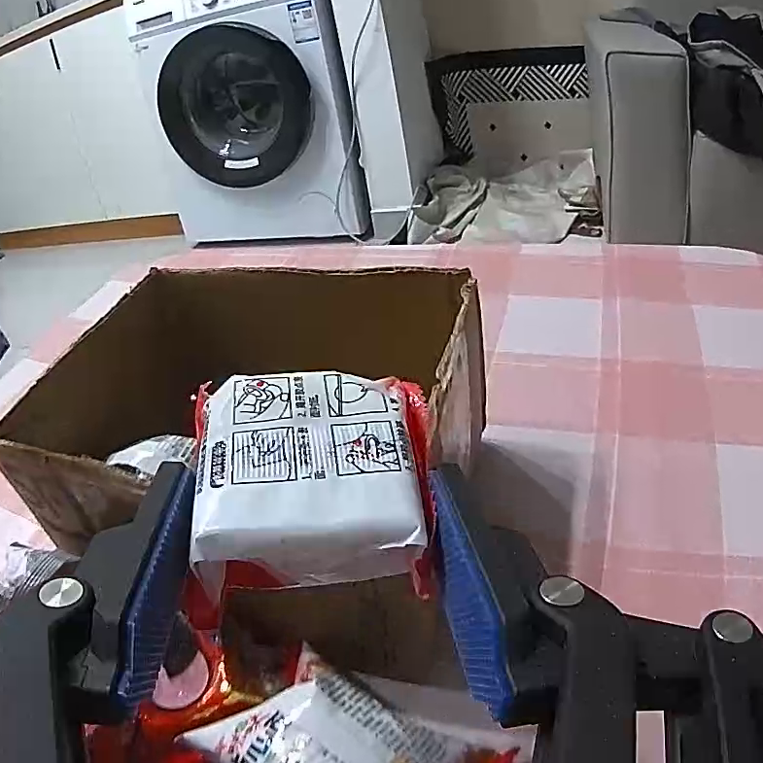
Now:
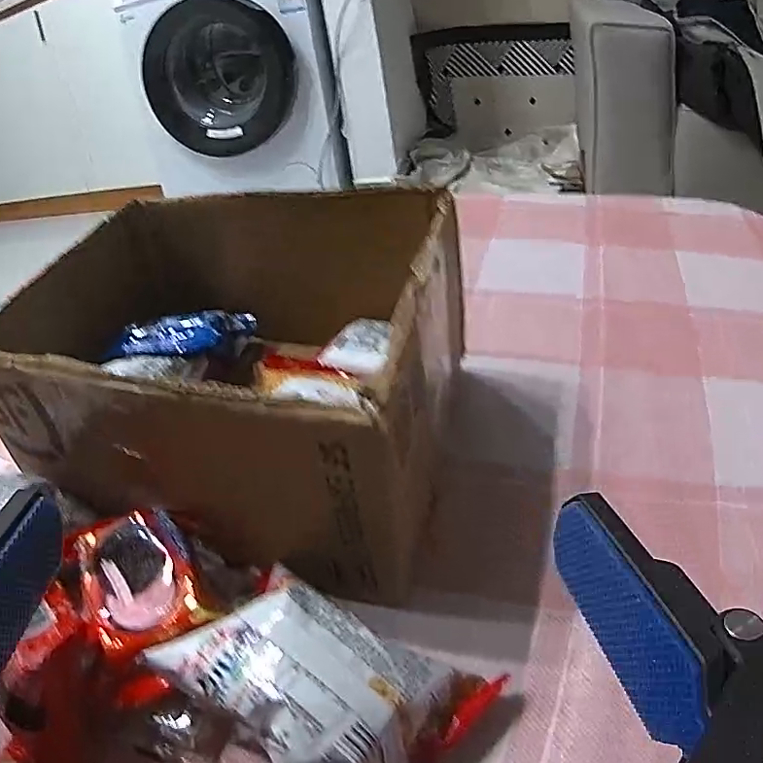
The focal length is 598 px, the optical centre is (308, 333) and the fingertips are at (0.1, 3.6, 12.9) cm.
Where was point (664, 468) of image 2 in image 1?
[676, 539]
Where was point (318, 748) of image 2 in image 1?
out of view
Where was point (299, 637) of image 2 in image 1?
[326, 725]
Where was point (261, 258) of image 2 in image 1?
[288, 337]
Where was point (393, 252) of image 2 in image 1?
[415, 330]
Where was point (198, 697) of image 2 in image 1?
out of view
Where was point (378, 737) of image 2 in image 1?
out of view
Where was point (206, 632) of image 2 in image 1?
[240, 718]
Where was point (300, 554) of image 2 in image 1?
[326, 637]
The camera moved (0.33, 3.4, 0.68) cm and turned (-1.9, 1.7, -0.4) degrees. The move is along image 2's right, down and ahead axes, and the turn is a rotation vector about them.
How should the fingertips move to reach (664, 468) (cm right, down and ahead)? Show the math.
In image 1: (676, 539)
Lens distortion: too large to triangulate
Estimated depth ≈ 26.6 cm
Right of the camera ≈ 18.5 cm
Down from the camera ≈ 7.0 cm
From the fingertips = (right, down, depth) - fingertips = (18.5, 7.0, 26.6) - (0.1, 3.6, 12.9) = (18.4, 3.4, 13.7) cm
Would the fingertips close on that exact spot? no
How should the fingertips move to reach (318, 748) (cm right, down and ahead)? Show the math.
In image 1: out of view, so can't triangulate
Estimated depth ≈ 14.7 cm
Right of the camera ≈ 0.3 cm
Down from the camera ≈ 12.4 cm
From the fingertips = (right, down, depth) - fingertips = (0.3, 12.4, 14.7) - (0.1, 3.6, 12.9) = (0.2, 8.8, 1.8) cm
Would the fingertips close on that exact spot? no
